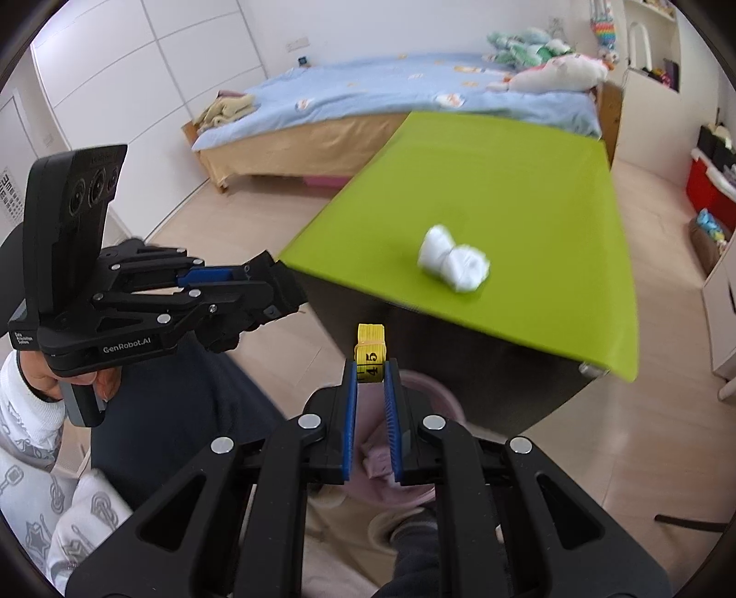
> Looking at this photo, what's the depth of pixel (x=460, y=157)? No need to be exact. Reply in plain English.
The estimated depth of pixel (x=460, y=157) from the camera is 44 cm.
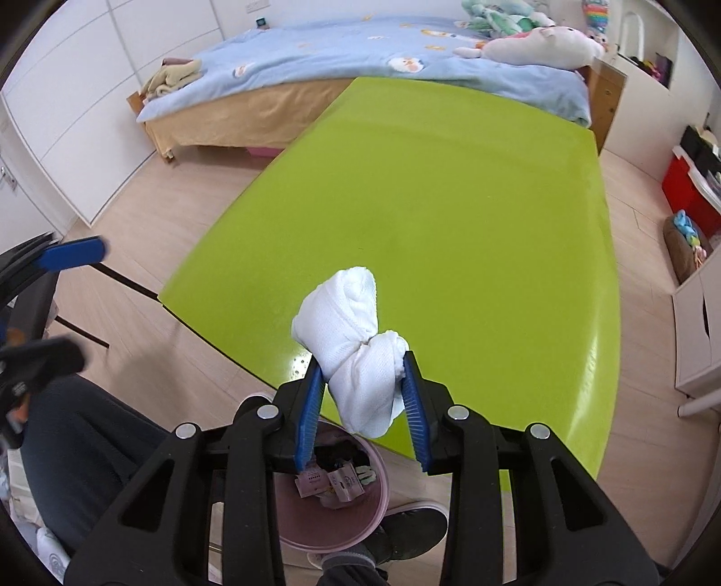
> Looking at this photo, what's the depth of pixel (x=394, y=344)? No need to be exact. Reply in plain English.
The estimated depth of pixel (x=394, y=344) from the camera is 11 cm.
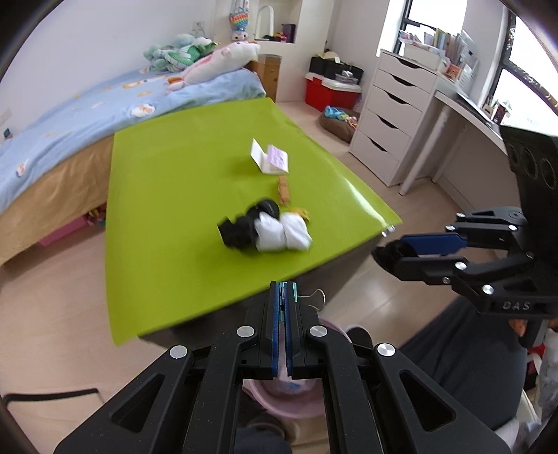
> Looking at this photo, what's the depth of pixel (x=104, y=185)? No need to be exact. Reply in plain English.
The estimated depth of pixel (x=104, y=185) from the camera is 54 cm.
